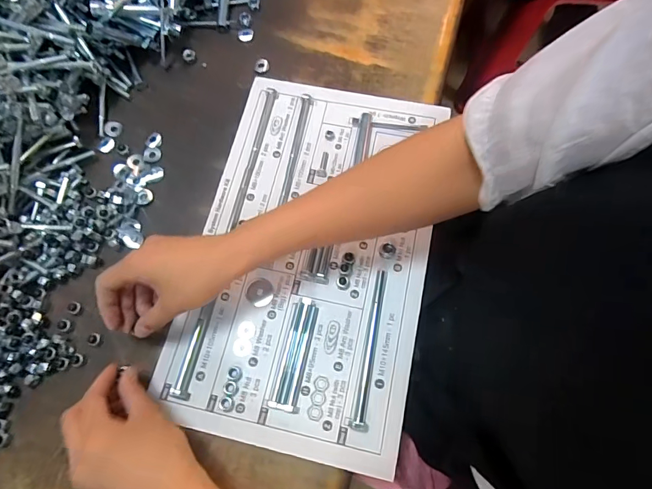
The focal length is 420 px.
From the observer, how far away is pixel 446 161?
335 millimetres

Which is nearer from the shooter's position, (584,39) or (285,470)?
(584,39)

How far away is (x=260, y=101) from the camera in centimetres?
50.0

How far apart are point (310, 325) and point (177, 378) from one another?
13.8 centimetres

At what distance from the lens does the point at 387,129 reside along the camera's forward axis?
0.482 m

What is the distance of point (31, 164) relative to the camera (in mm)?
481

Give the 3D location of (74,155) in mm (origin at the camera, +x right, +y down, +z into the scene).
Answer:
(-289, -103, 477)

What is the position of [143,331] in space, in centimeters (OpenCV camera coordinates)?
(-16.7, 7.9, 38.2)

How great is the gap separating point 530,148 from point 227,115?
1.165 feet

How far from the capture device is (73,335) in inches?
16.62

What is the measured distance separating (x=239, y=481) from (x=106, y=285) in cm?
21.2

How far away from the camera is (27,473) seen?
0.390 m

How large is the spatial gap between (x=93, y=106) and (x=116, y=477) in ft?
1.353

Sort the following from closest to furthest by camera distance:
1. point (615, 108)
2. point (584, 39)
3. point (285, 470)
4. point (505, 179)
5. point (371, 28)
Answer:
point (615, 108)
point (584, 39)
point (505, 179)
point (285, 470)
point (371, 28)

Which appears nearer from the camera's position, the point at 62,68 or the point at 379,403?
the point at 379,403

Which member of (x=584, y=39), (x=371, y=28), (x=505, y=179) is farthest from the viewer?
(x=371, y=28)

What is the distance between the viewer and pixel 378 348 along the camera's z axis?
410 millimetres

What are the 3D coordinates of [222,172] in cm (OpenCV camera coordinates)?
(-12.0, -8.4, 48.1)

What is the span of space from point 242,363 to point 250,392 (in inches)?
1.12

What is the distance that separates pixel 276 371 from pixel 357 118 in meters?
0.293

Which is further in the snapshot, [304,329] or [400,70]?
[400,70]

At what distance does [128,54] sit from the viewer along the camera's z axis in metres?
0.522

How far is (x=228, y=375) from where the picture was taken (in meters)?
0.401
